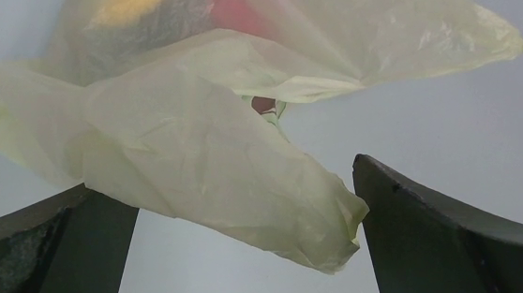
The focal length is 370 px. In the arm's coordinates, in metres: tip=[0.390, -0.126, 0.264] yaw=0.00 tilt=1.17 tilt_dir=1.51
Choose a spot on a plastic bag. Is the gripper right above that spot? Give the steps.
Plastic bag: at (203, 21)
Spot straight below the gripper: (218, 204)
Offset right in the picture ≈ -0.020 m
Offset up in the picture ≈ 0.170 m
Picture right, in the arm's axes = (cos(yaw), sin(yaw)) = (cos(0.00), sin(0.00)) = (1.000, 0.000)
Picture up, in the arm's axes = (-sin(yaw), cos(yaw)) = (0.000, 1.000)
Move = offset right × picture right + offset up × picture up = -0.020 × (1.000, 0.000) + 0.170 × (0.000, 1.000) = (-0.020, 0.170) m
New position = tip + move = (0.390, -0.126) + (-0.020, 0.170) = (0.370, 0.044) m
Distance to move = √((-0.020)² + 0.170²) = 0.171 m
Lined up (within 0.02 m)? 0.171 ≥ 0.02, so no
